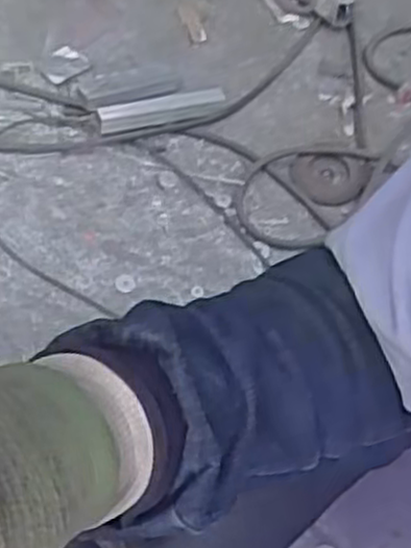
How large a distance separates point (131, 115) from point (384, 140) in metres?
0.375

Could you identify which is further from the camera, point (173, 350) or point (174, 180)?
point (174, 180)

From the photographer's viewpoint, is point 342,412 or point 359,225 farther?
point 359,225

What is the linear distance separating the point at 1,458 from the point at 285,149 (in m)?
1.070

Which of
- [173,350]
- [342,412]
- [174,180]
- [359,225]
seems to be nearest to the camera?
[173,350]

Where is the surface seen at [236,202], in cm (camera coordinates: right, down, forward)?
(4.0, -9.6, 117.2)

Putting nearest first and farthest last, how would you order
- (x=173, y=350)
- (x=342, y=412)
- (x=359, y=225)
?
1. (x=173, y=350)
2. (x=342, y=412)
3. (x=359, y=225)

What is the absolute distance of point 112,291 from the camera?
3.449 ft

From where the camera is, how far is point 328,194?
120.3cm

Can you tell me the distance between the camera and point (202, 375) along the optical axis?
0.310 metres

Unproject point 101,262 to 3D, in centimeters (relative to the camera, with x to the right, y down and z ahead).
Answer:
(-13.8, -1.4, 108.2)

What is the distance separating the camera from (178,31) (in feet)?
4.575

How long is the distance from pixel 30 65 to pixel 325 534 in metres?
0.979

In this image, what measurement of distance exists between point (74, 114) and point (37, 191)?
0.153m

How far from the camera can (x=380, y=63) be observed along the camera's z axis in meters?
1.413

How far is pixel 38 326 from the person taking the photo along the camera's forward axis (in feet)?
3.317

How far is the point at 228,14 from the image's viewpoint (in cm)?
143.1

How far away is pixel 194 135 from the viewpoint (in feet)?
4.049

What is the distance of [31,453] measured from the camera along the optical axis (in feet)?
0.738

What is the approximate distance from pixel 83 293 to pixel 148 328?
0.760 m

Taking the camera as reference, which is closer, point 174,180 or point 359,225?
point 359,225

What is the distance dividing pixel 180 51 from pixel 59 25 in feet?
0.644

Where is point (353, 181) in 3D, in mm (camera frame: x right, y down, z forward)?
(206, -126, 1217)
